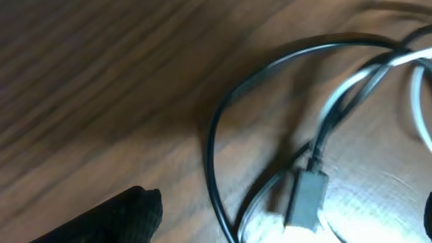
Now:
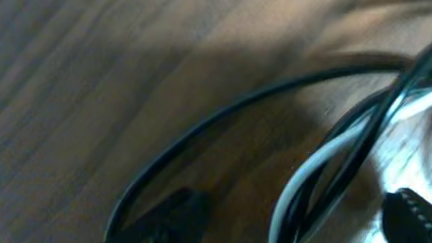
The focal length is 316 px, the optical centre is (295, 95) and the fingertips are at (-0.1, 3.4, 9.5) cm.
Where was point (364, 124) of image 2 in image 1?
[373, 68]
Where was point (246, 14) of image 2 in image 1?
out of view
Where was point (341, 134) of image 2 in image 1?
[358, 74]
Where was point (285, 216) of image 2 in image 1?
[331, 108]
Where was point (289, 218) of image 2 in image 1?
[332, 110]
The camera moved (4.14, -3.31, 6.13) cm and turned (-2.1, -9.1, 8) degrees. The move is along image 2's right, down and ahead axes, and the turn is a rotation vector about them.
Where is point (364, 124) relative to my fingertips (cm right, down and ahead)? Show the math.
In image 1: (373, 68)
Lens distortion: small
Corrected for the turn = (373, 68) rotated by (2.1, 9.1, -8) degrees = (424, 40)
Disparity in y = 40 - 124 = -84 px
Pixels from centre = 40 - 95 = -55 px
Depth = (focal length * move down - pixels from centre * move ahead) / disparity = (316 * (-3.31) - (-55) * 6.13) / (-84) = (-1045.96 - (-337.15)) / (-84) = -708.81 / (-84) = 8.4 cm
Right of the camera = (x - centre x) * depth / focal length = (364 - 295) * 8.4 / 316 = 1.8 cm
Down from the camera = (y - centre y) * depth / focal length = (124 - 95) * 8.4 / 316 = 0.8 cm
From the fingertips = (right, down, depth) - fingertips = (1.8, 0.8, 8.4) - (-0.1, 3.4, 9.5) = (1.9, -2.6, -1.1) cm
Between the fingers? no
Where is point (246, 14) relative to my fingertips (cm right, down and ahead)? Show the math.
In image 1: out of view, so can't triangulate
Depth ≈ 9.9 cm
Right of the camera = (x - centre x) * depth / focal length = (246 - 295) * 9.9 / 316 = -1.5 cm
Down from the camera = (y - centre y) * depth / focal length = (14 - 95) * 9.9 / 316 = -2.5 cm
From the fingertips = (right, down, depth) - fingertips = (-1.5, -2.5, 9.9) - (-0.1, 3.4, 9.5) = (-1.4, -5.9, 0.4) cm
Between the fingers? no
